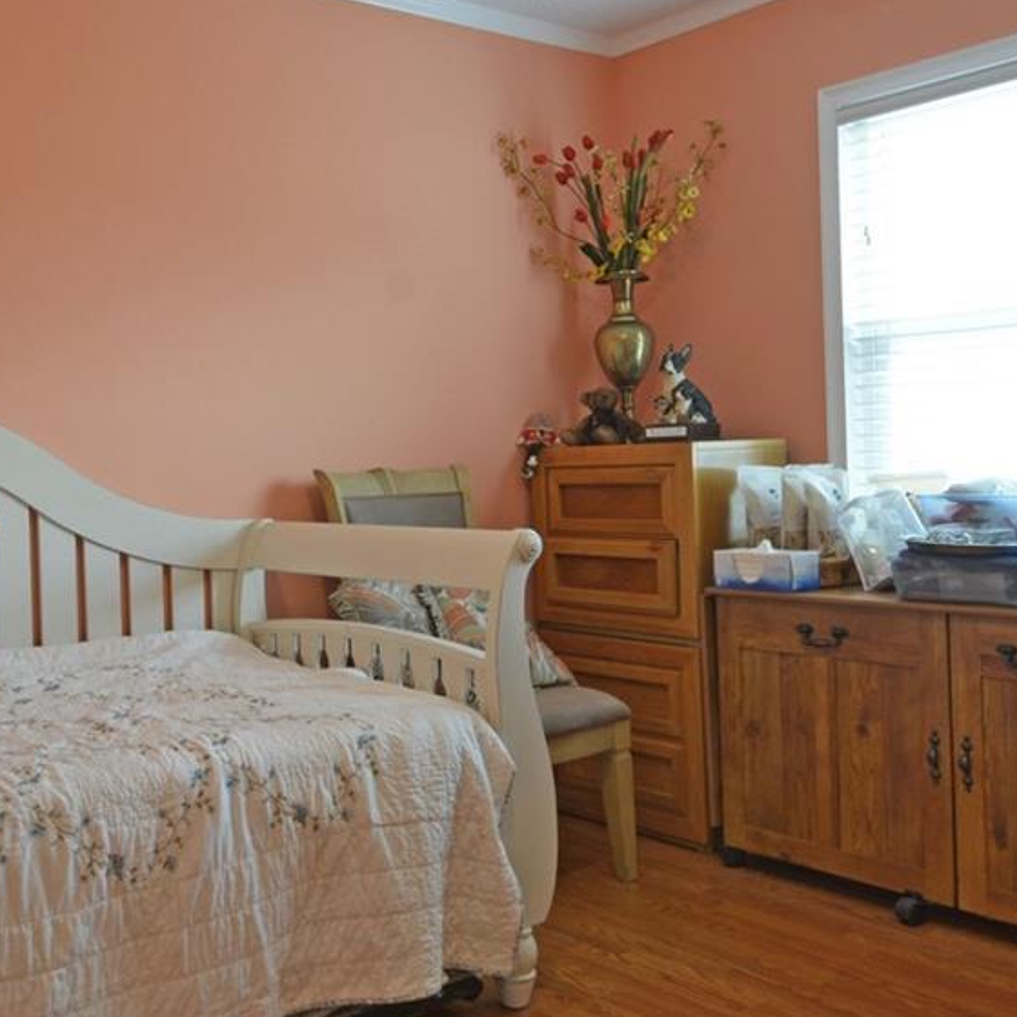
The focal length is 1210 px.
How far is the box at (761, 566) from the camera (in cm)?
315.7
